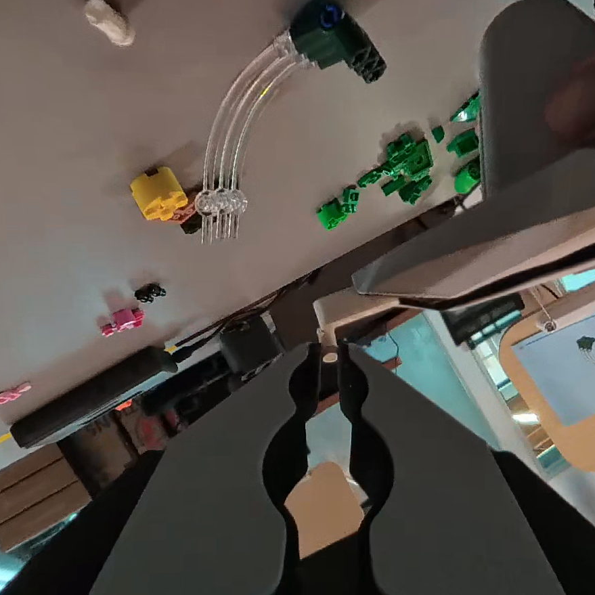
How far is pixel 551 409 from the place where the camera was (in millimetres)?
631

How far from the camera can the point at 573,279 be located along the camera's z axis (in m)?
3.226

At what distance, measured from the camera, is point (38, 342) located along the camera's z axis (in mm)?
292

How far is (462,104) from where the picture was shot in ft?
1.031

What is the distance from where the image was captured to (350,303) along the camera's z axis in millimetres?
152

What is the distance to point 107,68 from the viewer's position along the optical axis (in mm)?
144
